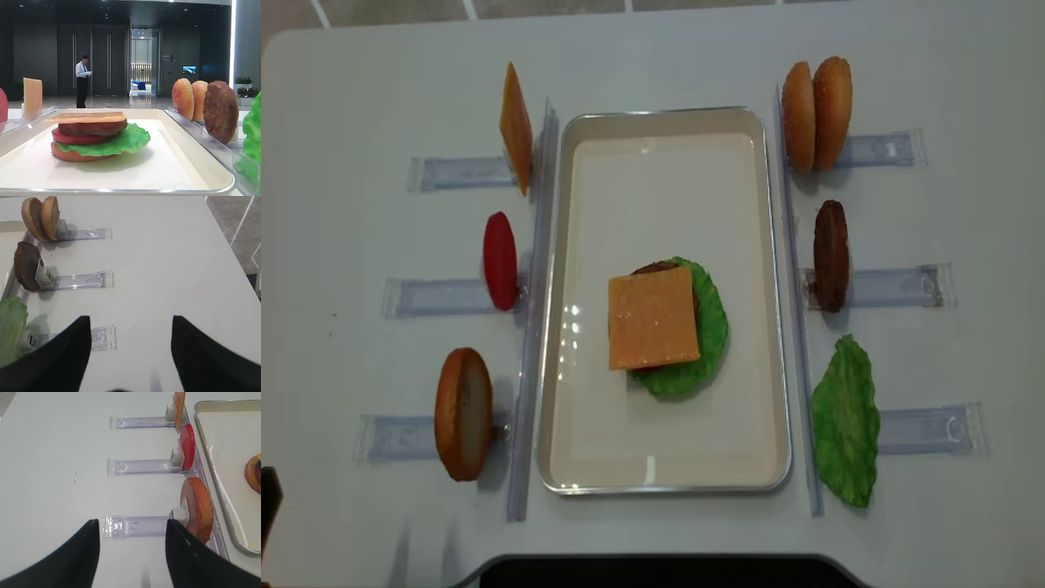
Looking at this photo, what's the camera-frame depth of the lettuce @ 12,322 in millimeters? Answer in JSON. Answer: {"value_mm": 285}
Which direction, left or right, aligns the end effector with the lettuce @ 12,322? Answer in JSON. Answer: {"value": "left"}
